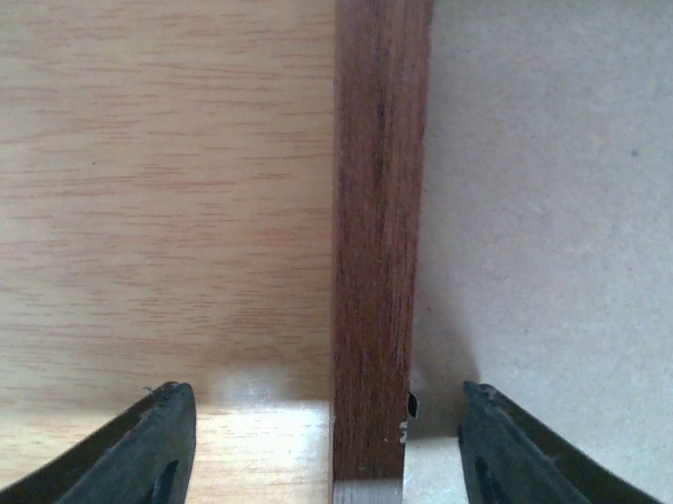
**Tell me if the spot at (456, 432) is nearer to the camera than 9in. (Y/N)**
Y

**Tell me if the brown backing board at (556, 207) is nearer to the camera than 7in. (Y/N)**
Y

**Tell me if the spot at (423, 112) is nearer to the camera than 1in. (Y/N)**
N

**Tell me if the spot at (312, 462) is nearer to the camera than 8in. (Y/N)**
Y

